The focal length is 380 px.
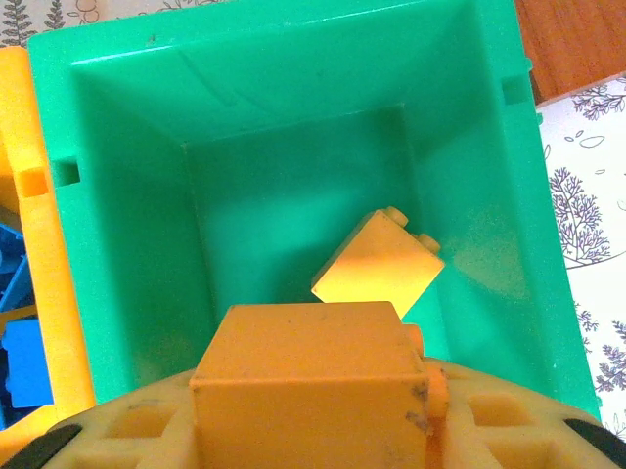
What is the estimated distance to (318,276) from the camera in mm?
151

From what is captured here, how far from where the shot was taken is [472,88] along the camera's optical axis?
0.10 m

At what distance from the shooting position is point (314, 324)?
0.258 feet

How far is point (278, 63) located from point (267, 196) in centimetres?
6.7

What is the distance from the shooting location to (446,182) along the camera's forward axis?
0.440 feet

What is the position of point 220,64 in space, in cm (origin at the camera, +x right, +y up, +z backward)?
(-2.6, 4.7, -10.5)

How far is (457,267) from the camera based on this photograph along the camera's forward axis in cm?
13.8

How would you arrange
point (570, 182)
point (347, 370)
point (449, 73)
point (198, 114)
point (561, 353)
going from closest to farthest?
point (347, 370), point (561, 353), point (449, 73), point (198, 114), point (570, 182)

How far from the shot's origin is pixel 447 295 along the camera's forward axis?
155 millimetres

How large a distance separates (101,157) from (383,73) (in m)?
0.09

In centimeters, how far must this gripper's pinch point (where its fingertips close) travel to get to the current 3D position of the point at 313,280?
6.8

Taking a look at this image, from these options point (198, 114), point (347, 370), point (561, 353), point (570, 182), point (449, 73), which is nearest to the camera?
point (347, 370)

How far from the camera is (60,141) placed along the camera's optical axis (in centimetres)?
9.3

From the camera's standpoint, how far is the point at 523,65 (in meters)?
0.09

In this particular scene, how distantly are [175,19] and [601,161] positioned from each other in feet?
0.60

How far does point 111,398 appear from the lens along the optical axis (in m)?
0.09

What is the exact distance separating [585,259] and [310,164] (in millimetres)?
131

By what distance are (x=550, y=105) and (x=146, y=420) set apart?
7.65 inches

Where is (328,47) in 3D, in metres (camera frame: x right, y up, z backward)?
(0.003, 0.052, -0.107)

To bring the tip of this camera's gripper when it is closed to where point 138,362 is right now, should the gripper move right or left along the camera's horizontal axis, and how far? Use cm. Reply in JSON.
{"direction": "left", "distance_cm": 4.6}

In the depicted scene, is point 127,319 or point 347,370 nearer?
point 347,370

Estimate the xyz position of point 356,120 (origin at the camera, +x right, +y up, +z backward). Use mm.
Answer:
(18, 50, -168)

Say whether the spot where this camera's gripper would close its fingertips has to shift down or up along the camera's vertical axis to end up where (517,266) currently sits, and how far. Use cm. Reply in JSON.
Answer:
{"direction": "up", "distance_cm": 2.7}

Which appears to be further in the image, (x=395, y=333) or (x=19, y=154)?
(x=19, y=154)

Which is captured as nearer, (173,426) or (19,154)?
(173,426)

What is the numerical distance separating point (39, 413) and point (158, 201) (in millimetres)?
121

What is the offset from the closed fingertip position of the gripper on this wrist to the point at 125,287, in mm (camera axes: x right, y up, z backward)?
(-50, 22, -4)
